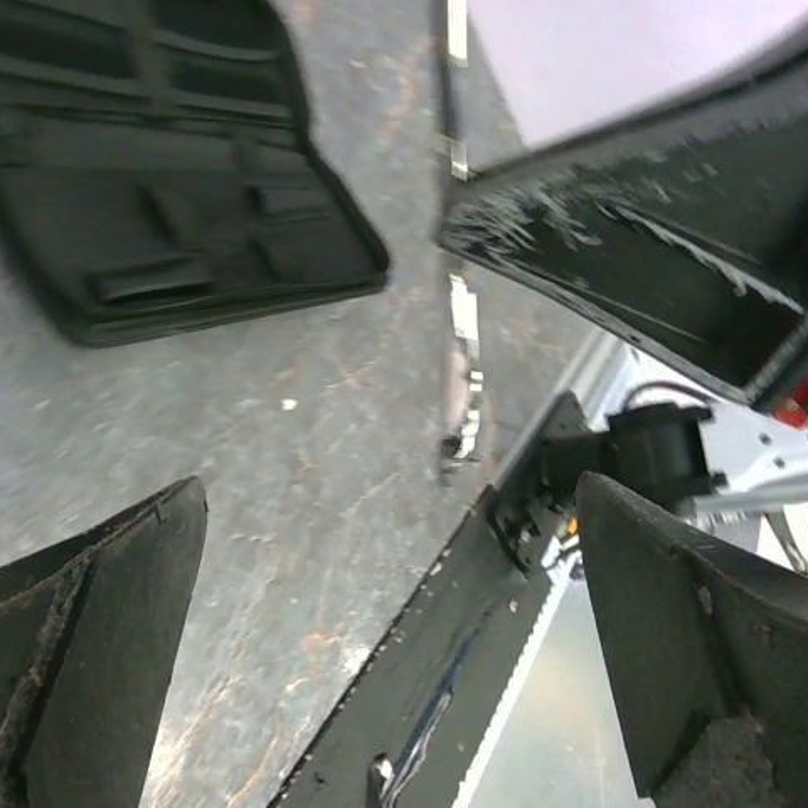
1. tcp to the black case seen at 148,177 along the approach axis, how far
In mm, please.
Roughly 215 mm.
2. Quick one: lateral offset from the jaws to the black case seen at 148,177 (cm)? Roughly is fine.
12 cm to the left.
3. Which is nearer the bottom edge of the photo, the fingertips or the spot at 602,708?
The spot at 602,708.
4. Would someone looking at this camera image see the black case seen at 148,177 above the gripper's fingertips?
Yes.
